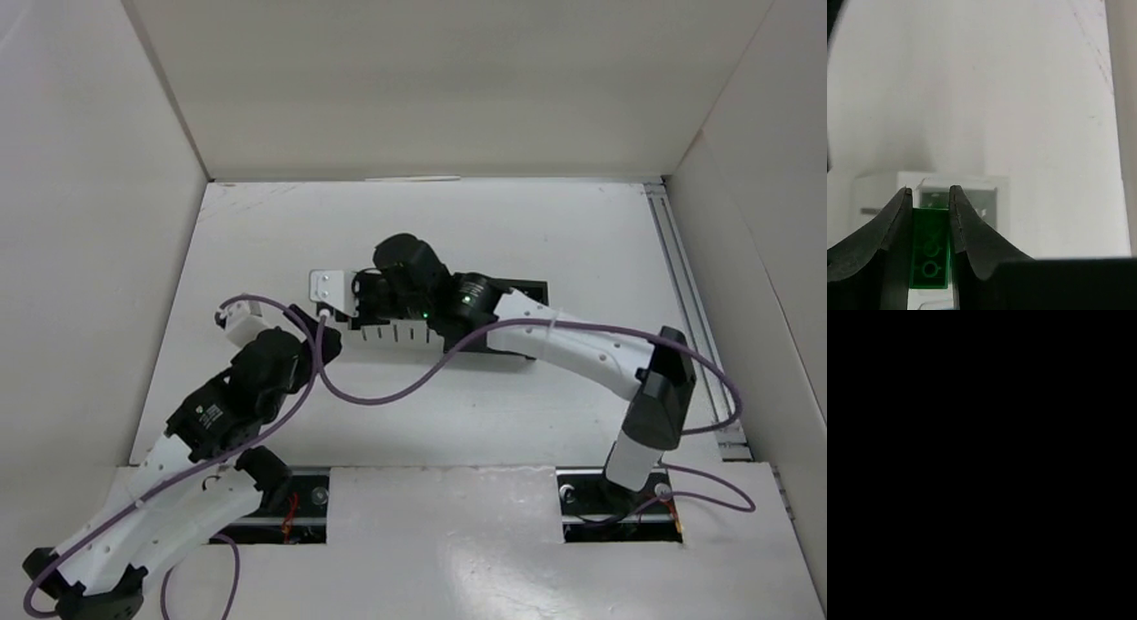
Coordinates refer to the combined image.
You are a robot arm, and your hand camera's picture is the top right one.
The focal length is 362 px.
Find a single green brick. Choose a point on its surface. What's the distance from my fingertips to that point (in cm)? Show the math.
Where the fingertips would meet: at (931, 195), depth ≈ 14.9 cm
Single green brick: at (931, 252), depth ≈ 13.9 cm
Ahead = object depth − fingertip depth = 13.9 − 14.9 = -1.0 cm
Right of the fingertips ≈ 0.0 cm
Down from the fingertips ≈ 2.1 cm
Total distance = √(ahead² + right² + down²) = √((-1.0)² + 0.0² + 2.1²) = 2.3 cm
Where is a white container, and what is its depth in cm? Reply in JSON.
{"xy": [880, 191], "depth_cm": 30.1}
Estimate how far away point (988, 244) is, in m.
0.086
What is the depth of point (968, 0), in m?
0.492
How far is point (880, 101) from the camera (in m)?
0.408
